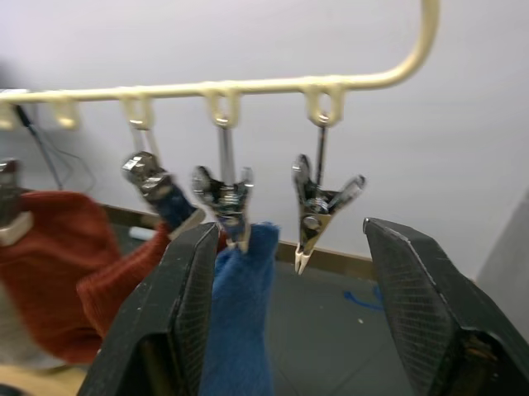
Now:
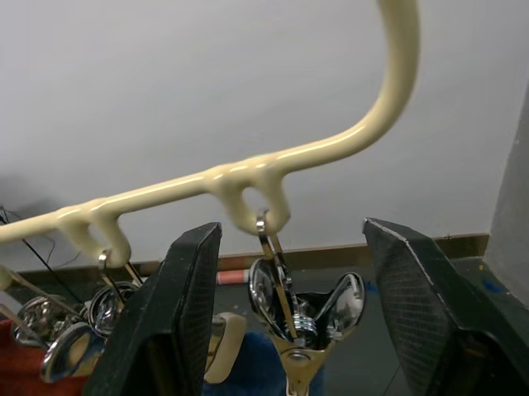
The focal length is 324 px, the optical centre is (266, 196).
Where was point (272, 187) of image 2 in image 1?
moved
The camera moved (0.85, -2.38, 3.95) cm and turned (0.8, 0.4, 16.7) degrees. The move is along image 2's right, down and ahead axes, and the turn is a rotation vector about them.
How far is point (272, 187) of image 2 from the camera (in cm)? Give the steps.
Same point in image 1: it moved, so can't triangulate
Depth by eye ≈ 10.3 cm
